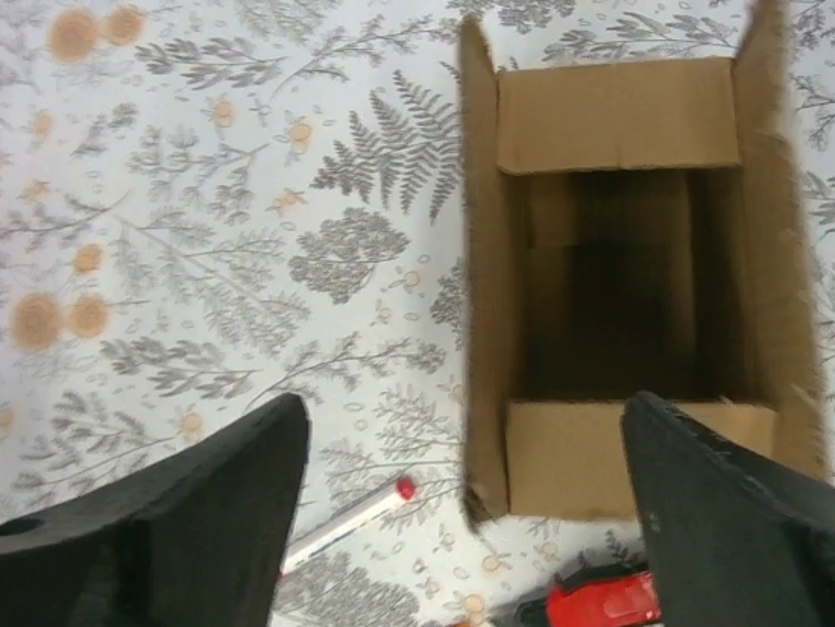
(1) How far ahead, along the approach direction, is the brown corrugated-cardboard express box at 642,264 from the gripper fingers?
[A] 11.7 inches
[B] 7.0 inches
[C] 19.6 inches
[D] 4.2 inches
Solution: B
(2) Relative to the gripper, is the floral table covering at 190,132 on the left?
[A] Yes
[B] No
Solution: A
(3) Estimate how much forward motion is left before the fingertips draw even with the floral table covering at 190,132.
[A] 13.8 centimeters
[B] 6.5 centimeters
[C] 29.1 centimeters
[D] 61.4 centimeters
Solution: C
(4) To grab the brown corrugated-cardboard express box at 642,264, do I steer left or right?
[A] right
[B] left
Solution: A
